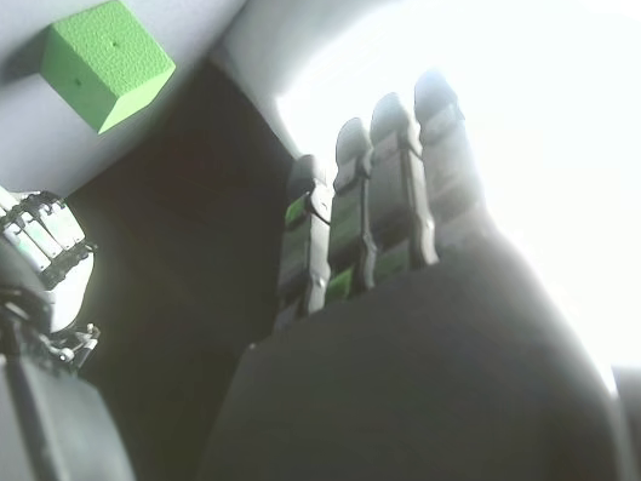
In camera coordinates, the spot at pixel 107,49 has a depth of 28.7 cm.
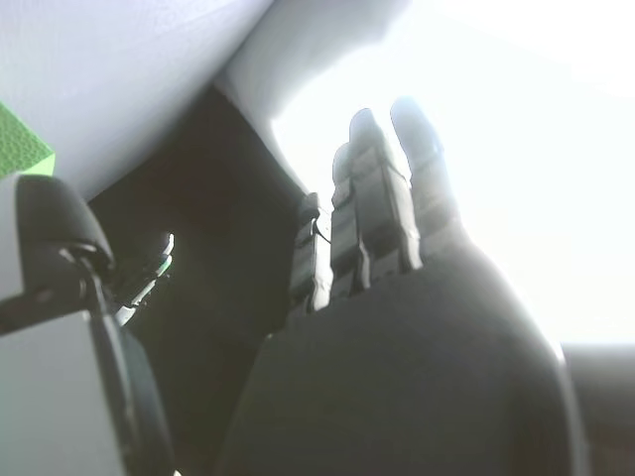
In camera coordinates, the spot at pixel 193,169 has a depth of 89.8 cm.
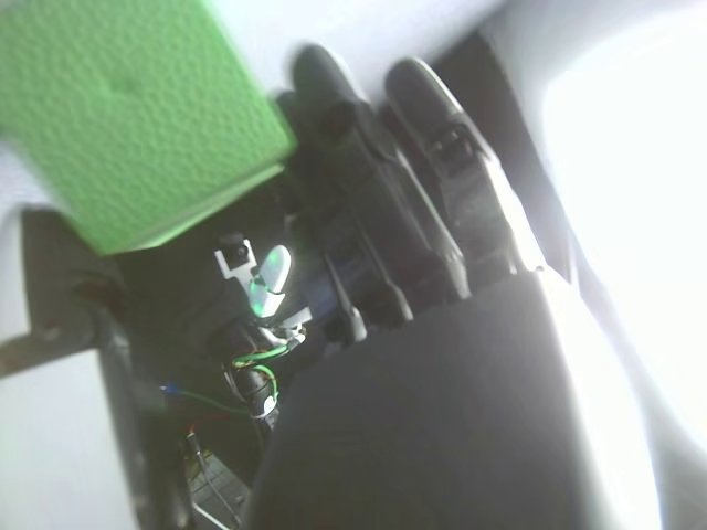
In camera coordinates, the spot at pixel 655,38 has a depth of 35.5 cm.
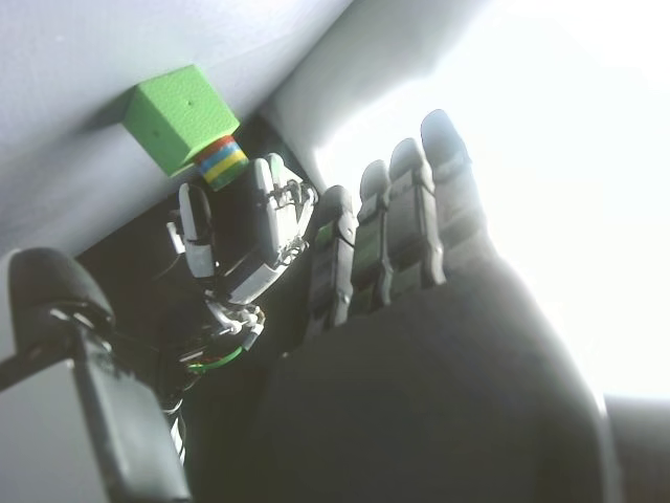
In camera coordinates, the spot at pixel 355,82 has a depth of 52.6 cm.
